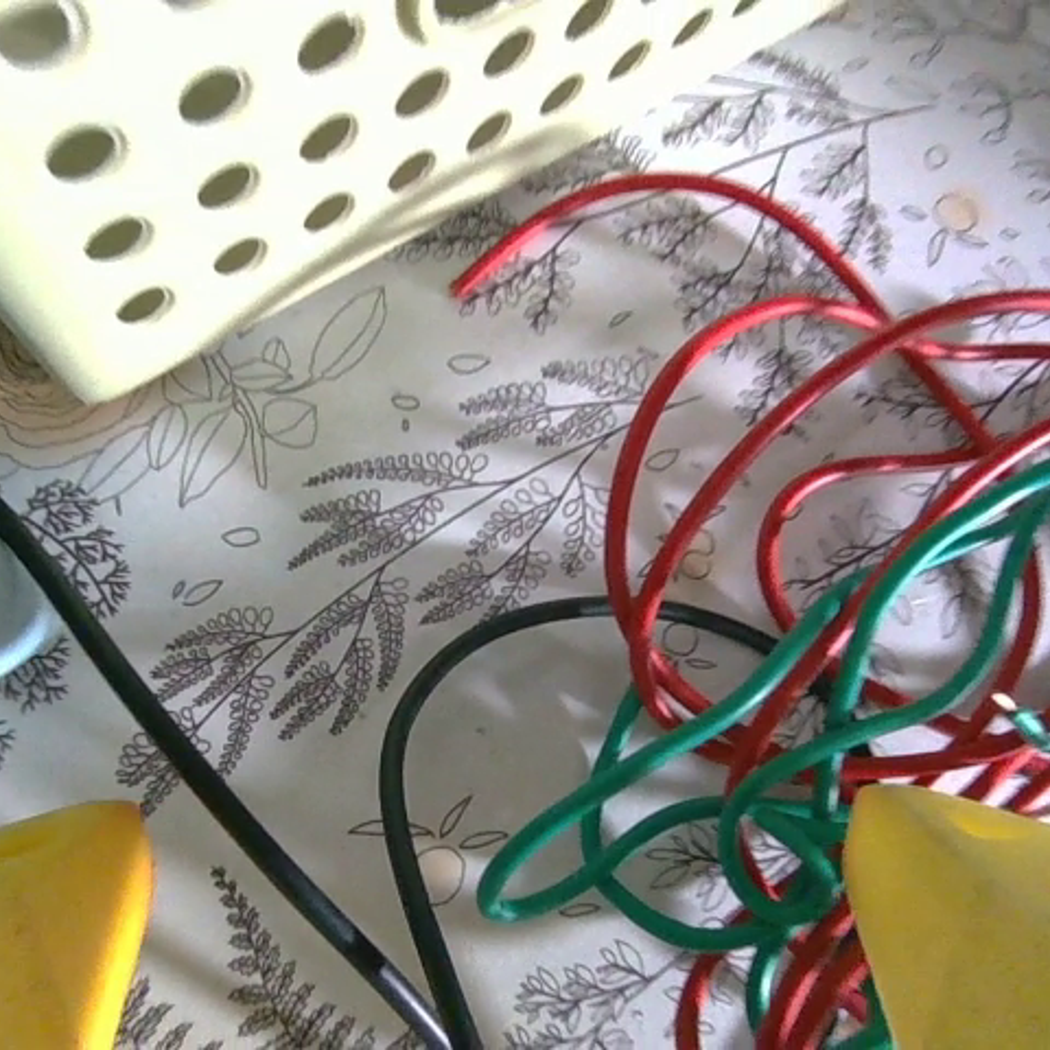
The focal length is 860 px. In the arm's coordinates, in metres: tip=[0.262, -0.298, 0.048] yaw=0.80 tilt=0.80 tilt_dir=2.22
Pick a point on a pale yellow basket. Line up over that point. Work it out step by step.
Pale yellow basket: pixel (145, 173)
Going straight down, the gripper lands at: (462, 836)
Offset right in the picture ≈ -0.041 m
Offset up in the picture ≈ 0.069 m
Picture right, in the arm's axes = (cos(yaw), sin(yaw)) = (cos(0.80), sin(0.80)) = (0.697, 0.717)
Picture up, in the arm's axes = (-sin(yaw), cos(yaw)) = (-0.717, 0.697)
Move = offset right × picture right + offset up × picture up = -0.041 × (0.697, 0.717) + 0.069 × (-0.717, 0.697) = (-0.078, 0.019) m
Goal = tip + move = (0.262, -0.298) + (-0.078, 0.019) = (0.184, -0.279) m
Length of the move = √((-0.078)² + 0.019²) = 0.080 m
Lined up before the move (within 0.02 m)? 0.080 ≥ 0.02, so no
